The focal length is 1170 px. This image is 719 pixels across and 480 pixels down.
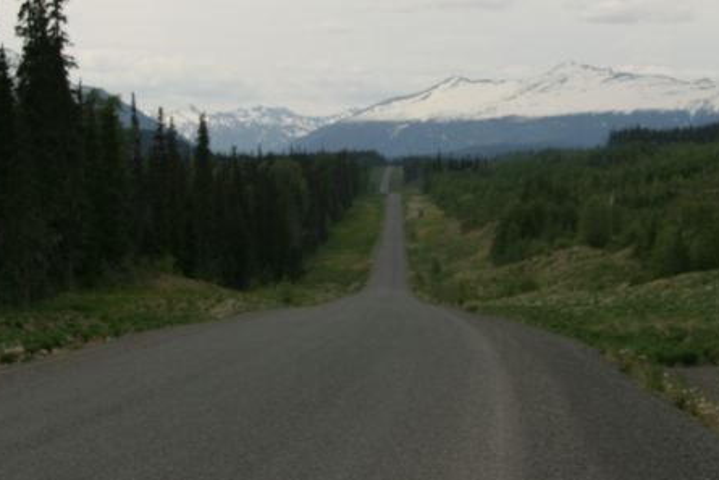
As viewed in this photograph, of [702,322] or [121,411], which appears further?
[702,322]

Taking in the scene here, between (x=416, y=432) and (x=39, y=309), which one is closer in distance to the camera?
(x=416, y=432)

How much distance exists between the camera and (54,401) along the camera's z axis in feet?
52.6

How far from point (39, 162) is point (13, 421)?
173ft

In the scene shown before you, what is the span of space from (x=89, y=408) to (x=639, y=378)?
37.2 feet

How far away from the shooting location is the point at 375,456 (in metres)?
12.2

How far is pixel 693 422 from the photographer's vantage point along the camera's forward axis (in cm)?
1604

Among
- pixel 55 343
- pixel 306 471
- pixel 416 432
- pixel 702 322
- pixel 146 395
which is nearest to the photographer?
pixel 306 471

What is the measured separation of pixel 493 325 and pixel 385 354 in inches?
613

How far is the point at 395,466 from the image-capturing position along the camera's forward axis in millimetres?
11708

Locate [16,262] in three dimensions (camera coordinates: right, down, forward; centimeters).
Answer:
(-1863, 122, 6334)

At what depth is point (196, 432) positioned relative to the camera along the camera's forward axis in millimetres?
13446

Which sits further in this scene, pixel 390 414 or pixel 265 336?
pixel 265 336

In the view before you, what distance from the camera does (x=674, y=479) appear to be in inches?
449

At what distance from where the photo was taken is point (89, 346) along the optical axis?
27.2 metres

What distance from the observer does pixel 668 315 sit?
173 feet

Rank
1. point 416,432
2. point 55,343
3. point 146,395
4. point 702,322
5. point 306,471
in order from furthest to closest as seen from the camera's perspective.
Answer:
1. point 702,322
2. point 55,343
3. point 146,395
4. point 416,432
5. point 306,471

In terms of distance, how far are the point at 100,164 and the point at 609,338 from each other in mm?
49539

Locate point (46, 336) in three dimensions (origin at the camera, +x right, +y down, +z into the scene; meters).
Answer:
(-7.52, 2.32, 28.05)

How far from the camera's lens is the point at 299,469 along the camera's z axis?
11.3m

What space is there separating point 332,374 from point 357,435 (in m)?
6.51

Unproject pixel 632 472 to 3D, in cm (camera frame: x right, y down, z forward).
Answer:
(268, 228, 1166)

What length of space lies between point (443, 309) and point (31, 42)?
28.2 m
